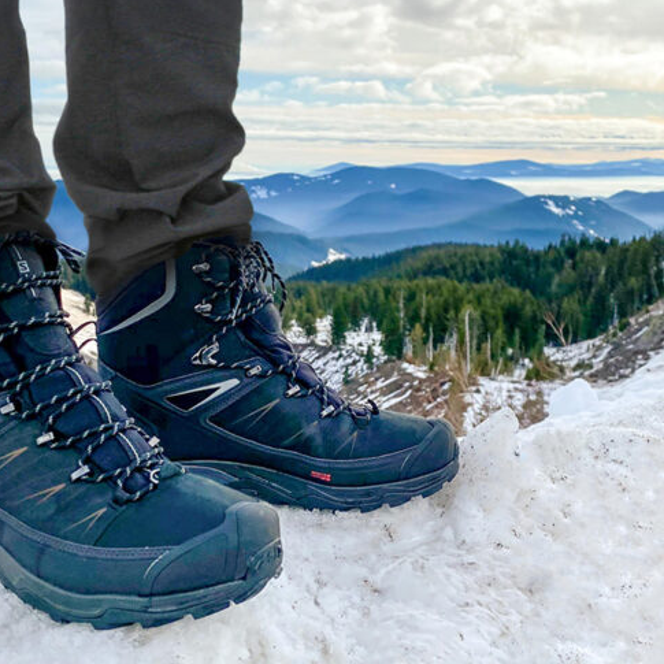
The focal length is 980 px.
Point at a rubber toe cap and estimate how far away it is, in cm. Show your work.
Position in the image: (216, 552)
Endpoints: (144, 593), (278, 518)
Size in the image = √((278 - 144)² + (593 - 518)²) = 154 px
Actual size ≈ 9.2 cm
Depth = focal length · actual size / size in the image = 980 · 9.2 / 154 = 58.5 cm
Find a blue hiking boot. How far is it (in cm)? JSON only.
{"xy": [52, 460], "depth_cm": 64.6}
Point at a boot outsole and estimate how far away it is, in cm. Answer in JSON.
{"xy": [51, 597], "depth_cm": 60.4}
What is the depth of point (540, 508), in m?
0.77
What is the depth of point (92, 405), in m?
0.66
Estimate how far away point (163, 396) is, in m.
0.80
